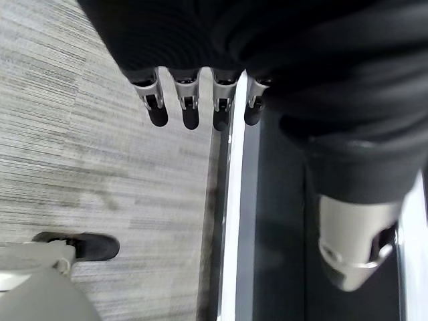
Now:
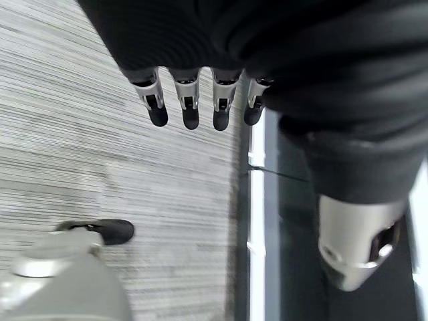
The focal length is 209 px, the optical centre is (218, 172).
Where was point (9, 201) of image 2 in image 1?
out of view
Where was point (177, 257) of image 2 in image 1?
[159, 154]
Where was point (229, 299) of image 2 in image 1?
[210, 204]
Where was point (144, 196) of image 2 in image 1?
[126, 90]
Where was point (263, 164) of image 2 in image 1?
hidden
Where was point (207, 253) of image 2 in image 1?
[190, 158]
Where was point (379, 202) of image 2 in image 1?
on the gripper
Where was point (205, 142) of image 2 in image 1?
hidden
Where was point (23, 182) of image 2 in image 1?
[4, 50]
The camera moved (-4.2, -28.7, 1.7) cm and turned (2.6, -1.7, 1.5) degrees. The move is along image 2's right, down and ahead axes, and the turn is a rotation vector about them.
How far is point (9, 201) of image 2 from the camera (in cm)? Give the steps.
In image 1: out of view, so can't triangulate
Estimated depth ≈ 49.2 cm
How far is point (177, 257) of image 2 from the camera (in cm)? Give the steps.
In image 1: (159, 154)
Lens distortion: small
Without the rotation = (159, 154) rotated by (-2.6, 1.7, -1.5) degrees = (165, 165)
Shift in y = 165 - 257 = -92 px
Pixels from centre = 165 - 172 = -7 px
Depth = (focal length * move down - pixels from centre * move ahead) / shift = (209 * (-28.7) - (-7) * 1.7) / (-92) = (-5998.3 - (-11.9)) / (-92) = -5986.4 / (-92) = 65.1 cm
